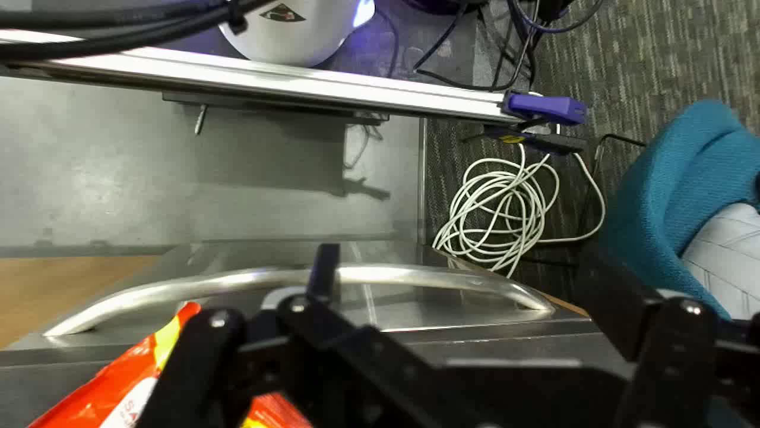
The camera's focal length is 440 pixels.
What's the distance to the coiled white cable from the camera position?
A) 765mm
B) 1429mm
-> B
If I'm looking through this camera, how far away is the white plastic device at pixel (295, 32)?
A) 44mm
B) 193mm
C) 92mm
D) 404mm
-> D
